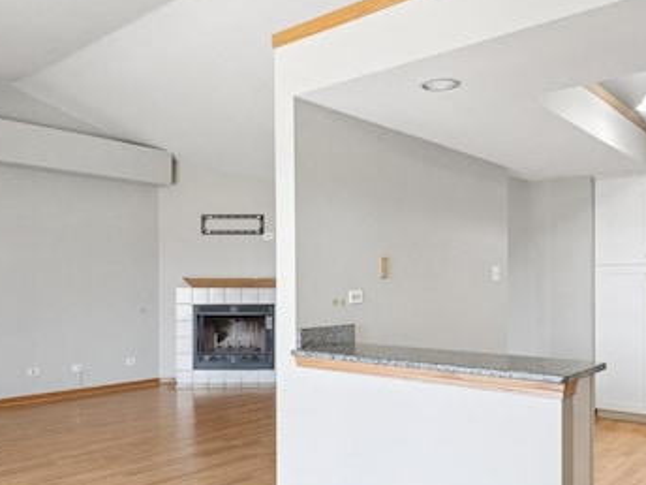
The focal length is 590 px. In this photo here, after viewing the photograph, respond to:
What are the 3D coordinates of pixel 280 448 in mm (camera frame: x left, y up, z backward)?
(226, -1083, -3043)

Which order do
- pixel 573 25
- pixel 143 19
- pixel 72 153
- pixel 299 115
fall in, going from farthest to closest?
pixel 72 153 > pixel 143 19 > pixel 299 115 > pixel 573 25

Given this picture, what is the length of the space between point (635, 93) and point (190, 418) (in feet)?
14.4

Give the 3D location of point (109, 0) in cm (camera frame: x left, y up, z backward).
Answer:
(128, 143, -354)

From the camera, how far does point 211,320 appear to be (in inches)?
282

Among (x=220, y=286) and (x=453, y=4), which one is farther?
(x=220, y=286)

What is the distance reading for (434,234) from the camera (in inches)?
161

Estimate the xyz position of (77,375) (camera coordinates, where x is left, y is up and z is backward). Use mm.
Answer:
(2681, -1449, -6195)

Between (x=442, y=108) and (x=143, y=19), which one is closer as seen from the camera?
(x=442, y=108)

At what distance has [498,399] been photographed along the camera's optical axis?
7.64 ft

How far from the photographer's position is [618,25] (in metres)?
2.24

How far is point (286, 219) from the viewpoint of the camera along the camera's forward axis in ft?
9.91

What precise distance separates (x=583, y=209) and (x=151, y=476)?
450 centimetres

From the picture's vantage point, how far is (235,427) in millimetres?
4921

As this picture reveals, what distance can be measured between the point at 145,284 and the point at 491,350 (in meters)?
4.08

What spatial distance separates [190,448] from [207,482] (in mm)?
786

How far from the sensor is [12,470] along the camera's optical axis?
3.62 m

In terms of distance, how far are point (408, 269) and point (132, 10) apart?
7.76ft

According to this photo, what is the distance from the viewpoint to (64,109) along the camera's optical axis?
248 inches

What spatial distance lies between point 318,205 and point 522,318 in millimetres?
3731

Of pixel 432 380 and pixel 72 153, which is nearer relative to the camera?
pixel 432 380

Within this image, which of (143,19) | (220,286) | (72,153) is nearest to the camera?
(143,19)

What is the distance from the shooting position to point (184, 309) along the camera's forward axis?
7.03 metres
